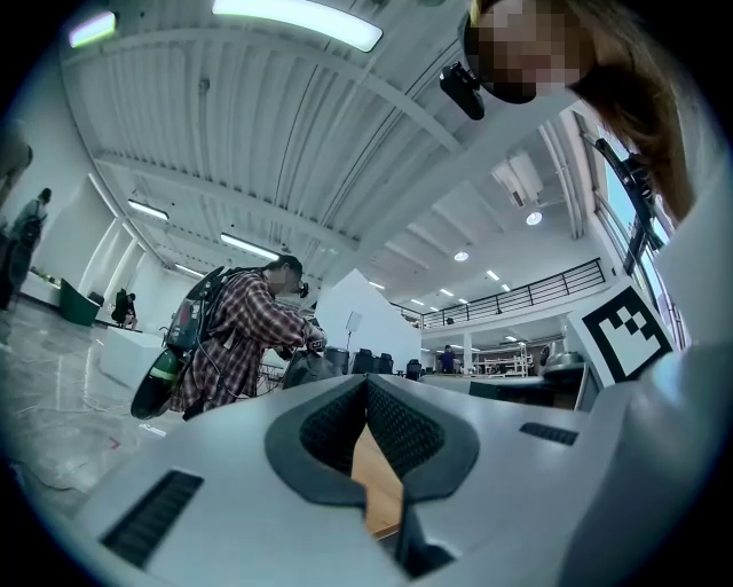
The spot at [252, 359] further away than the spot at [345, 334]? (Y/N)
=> N
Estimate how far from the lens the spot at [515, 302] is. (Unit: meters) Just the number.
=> 4.43
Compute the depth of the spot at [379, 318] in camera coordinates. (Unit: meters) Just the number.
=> 4.49
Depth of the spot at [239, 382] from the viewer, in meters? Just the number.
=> 0.58
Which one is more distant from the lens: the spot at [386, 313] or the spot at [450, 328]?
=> spot at [450, 328]
